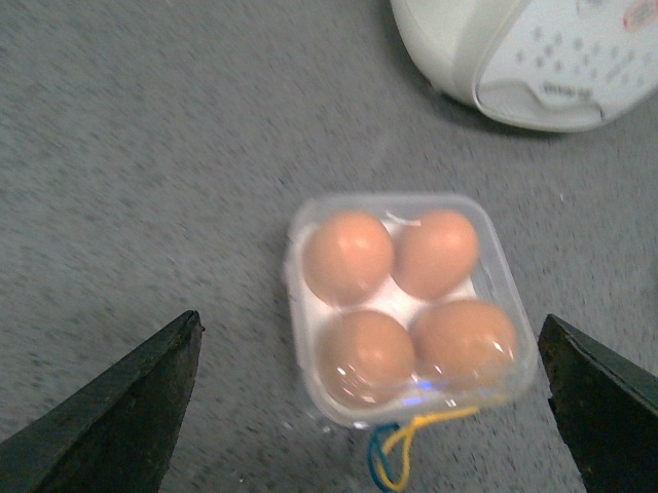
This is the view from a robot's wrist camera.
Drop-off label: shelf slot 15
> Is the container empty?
No, it isn't.
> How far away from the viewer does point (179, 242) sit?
21.4 centimetres
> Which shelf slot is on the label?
The label says shelf slot 15.
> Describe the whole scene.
A clear container with four rounded brown objects rests on a speckled dark grey surface, with a blue and yellow cord-like strip at its lower edge. A white rounded object with a dotted face is partly visible at the top right. Two black gripper fingers reach in from the bottom corners.
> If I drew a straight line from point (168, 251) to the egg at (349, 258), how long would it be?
9.8 centimetres
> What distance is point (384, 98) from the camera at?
31.4 centimetres
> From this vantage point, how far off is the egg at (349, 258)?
17.4 centimetres
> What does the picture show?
A clear plastic container holding four brown, egg-like objects sits on a dark grey surface between two black gripper fingers.
